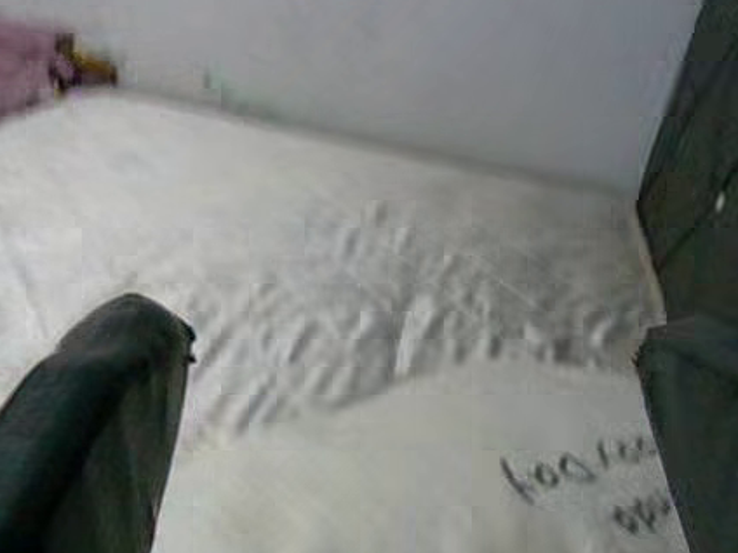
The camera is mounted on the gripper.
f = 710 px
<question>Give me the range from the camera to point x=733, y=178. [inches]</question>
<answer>Roughly 32.1 in.</answer>
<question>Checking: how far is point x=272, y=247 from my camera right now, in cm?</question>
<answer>Roughly 96.6 cm.</answer>
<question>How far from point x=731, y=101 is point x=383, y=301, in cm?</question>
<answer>Roughly 49.4 cm.</answer>
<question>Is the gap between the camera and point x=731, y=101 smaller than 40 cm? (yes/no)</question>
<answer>No.</answer>
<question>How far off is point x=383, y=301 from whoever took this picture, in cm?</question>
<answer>Roughly 88.5 cm.</answer>
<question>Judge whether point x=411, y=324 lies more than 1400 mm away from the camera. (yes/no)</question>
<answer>No.</answer>
